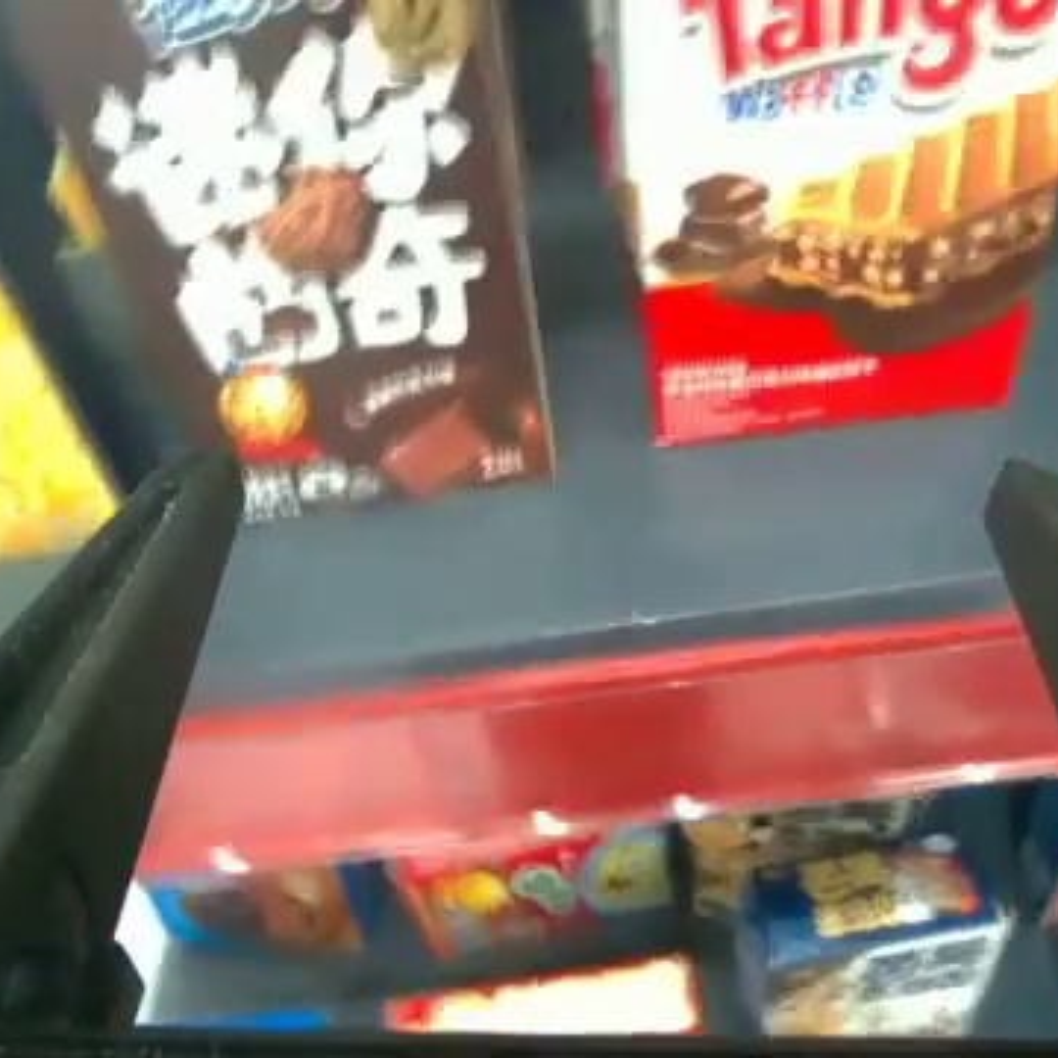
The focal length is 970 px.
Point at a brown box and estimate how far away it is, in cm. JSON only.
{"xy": [286, 127], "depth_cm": 19.3}
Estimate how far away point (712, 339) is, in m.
0.245
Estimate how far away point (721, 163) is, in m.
0.215
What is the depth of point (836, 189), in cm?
22.1
